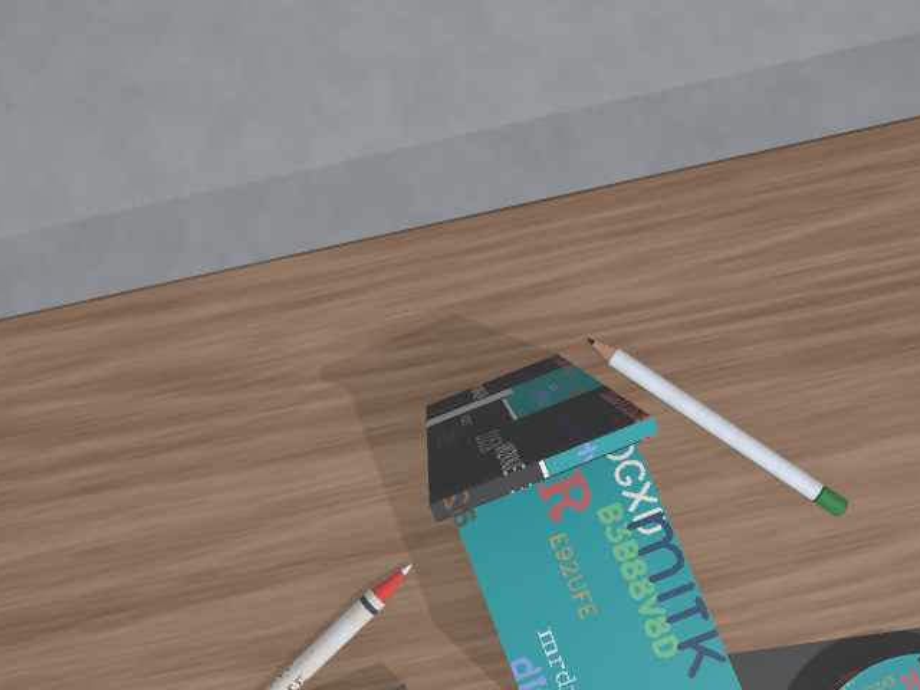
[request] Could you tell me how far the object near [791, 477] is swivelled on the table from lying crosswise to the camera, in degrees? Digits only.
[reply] 36
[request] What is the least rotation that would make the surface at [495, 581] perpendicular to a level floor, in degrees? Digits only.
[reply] 90
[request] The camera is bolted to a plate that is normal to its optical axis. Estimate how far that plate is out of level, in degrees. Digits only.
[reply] 12
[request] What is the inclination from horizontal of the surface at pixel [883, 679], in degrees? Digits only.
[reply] 0
